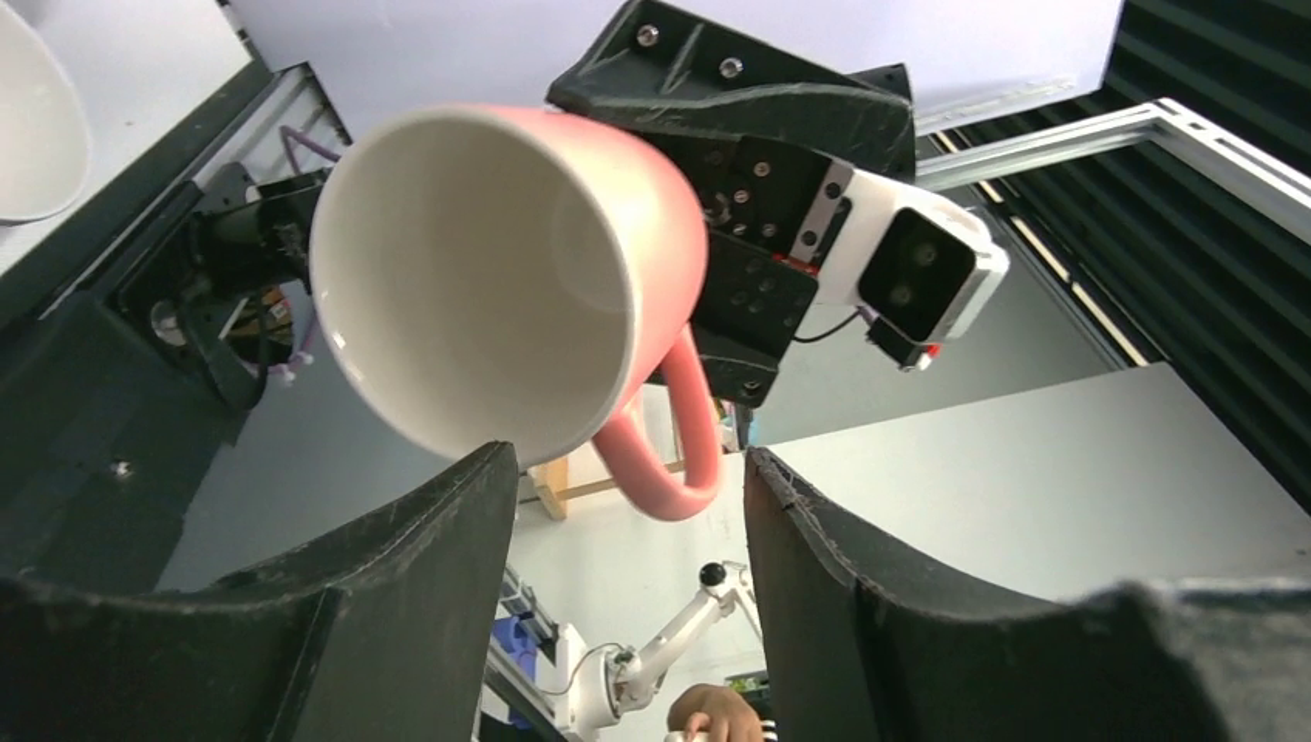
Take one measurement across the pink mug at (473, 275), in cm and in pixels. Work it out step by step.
Actual size ≈ 10.7 cm
Edge pixels: (312, 228), (692, 339)
Apparent size = √((692 - 312)² + (339 - 228)²) = 396 px
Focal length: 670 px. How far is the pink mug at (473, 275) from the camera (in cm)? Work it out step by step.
Distance from the camera = focal length × actual size / apparent size = 670 × 10.7 / 396 = 18.1 cm
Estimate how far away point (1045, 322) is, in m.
3.216
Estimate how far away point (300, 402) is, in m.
0.574
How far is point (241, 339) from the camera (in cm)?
52.1
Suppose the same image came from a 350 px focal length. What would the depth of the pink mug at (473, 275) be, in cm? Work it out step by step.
Distance from the camera = focal length × actual size / apparent size = 350 × 10.7 / 396 = 9.5 cm
